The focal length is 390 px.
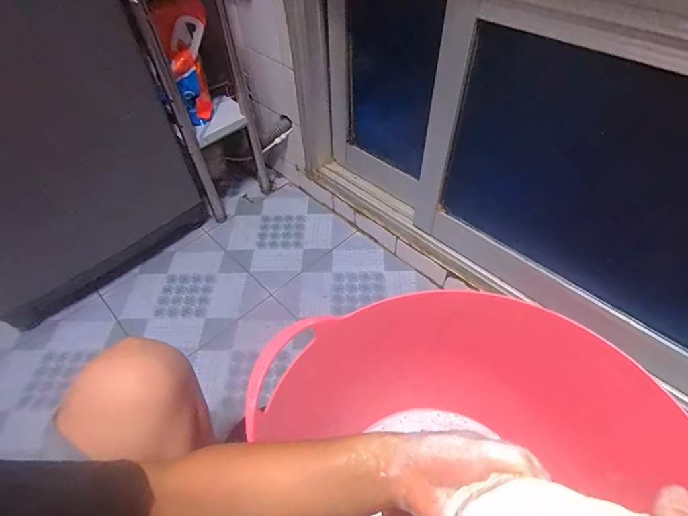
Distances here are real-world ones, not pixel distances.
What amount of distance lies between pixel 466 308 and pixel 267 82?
2.630 ft

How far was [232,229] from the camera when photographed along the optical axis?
1084 mm

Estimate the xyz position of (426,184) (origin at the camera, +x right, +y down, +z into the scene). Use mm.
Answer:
(170, -152, 814)

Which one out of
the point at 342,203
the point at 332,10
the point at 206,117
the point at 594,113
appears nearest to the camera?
the point at 594,113

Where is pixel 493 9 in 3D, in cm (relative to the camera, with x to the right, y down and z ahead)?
(21.1, -35.1, 55.7)

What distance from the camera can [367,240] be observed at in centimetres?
104.1

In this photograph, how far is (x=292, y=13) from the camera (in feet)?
2.782

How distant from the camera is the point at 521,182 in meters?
0.712

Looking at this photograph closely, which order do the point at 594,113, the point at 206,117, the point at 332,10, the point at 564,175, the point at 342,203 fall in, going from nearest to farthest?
1. the point at 594,113
2. the point at 564,175
3. the point at 332,10
4. the point at 206,117
5. the point at 342,203

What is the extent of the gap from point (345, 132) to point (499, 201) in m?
0.447

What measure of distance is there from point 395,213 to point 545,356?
501 millimetres

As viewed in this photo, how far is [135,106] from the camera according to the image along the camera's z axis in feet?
2.941

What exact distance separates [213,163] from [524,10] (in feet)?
2.895

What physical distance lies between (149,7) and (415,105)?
56.5cm

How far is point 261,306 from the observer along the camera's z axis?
3.051 feet

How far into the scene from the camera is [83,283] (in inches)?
38.17

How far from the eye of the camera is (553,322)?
508 mm

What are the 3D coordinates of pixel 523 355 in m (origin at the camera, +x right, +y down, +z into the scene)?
(0.242, 0.131, 0.534)

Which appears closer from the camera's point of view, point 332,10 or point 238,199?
point 332,10

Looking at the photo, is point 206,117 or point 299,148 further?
point 299,148

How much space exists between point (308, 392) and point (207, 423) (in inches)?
5.61

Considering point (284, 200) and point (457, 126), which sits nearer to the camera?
point (457, 126)

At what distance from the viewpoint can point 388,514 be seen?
617 mm
